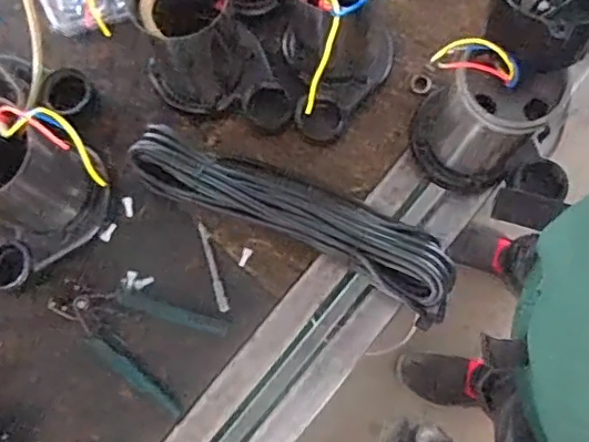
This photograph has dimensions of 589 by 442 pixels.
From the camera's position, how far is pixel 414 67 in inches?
27.67

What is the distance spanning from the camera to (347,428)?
133.9 centimetres

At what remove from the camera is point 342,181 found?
2.246 ft

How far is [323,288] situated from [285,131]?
0.179m

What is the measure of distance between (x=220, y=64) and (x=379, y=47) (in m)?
0.185

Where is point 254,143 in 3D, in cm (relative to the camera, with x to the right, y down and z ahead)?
(-4.4, -8.6, 69.2)

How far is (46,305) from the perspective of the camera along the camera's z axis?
2.145ft

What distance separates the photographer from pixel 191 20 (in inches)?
26.04

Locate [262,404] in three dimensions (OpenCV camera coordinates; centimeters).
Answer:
(-3.3, 18.9, 63.9)

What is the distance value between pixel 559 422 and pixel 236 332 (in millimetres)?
348

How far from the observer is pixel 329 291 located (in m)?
0.657

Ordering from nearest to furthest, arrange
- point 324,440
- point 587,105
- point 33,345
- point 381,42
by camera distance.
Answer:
point 33,345, point 381,42, point 324,440, point 587,105

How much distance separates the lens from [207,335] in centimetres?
63.9

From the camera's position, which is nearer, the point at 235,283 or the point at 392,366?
the point at 235,283

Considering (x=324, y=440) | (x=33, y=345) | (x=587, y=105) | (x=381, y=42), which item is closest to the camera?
(x=33, y=345)

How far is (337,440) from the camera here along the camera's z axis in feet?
4.384

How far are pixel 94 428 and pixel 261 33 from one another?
46.7cm

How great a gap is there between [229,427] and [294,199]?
241mm

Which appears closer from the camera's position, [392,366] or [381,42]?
[381,42]

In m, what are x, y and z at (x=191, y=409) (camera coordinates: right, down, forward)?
(-0.105, 0.191, 0.634)

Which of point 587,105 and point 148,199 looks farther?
point 587,105

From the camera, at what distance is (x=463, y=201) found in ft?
2.190

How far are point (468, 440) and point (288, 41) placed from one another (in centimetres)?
98.6
